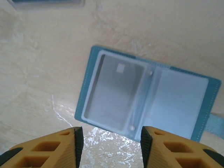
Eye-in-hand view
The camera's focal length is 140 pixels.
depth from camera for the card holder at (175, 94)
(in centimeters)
approximately 16.3 cm
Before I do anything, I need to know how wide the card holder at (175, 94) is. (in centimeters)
approximately 10.3 cm
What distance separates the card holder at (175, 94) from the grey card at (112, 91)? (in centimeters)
approximately 7.6 cm
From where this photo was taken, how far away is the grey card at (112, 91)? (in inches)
approximately 6.9 in
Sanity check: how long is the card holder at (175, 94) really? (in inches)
approximately 6.4 in
